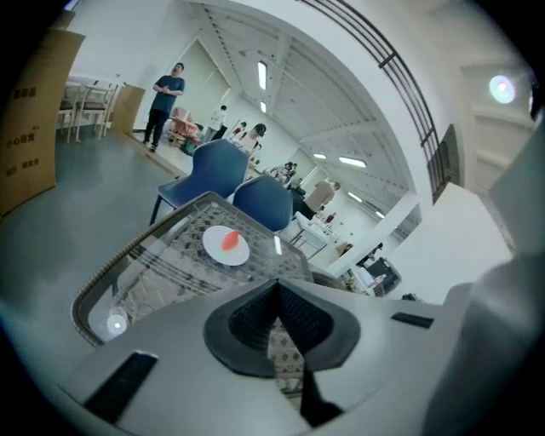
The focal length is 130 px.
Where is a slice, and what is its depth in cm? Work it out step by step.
Pixel: (228, 239)
Edge pixels: (221, 246), (239, 234)
Size in the image = √((239 − 221)² + (246 − 234)²) = 22 px
Actual size ≈ 6.5 cm
Depth = focal length × actual size ÷ size in the image = 130 × 6.5 ÷ 22 = 38.4 cm
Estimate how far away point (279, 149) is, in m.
5.017
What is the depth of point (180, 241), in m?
0.294
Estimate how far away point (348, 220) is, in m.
5.148
